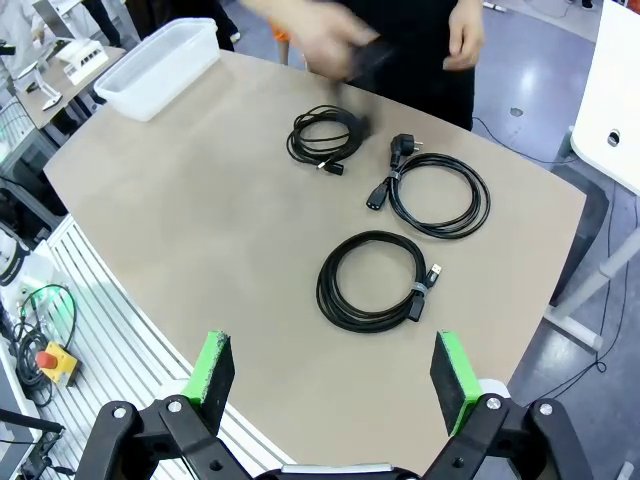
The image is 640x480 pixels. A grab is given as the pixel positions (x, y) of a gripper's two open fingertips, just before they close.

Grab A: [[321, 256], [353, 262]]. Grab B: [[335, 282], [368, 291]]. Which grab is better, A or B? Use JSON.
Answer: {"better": "A", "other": "too_narrow"}

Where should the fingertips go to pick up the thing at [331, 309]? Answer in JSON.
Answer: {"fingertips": [[308, 289], [348, 286]]}

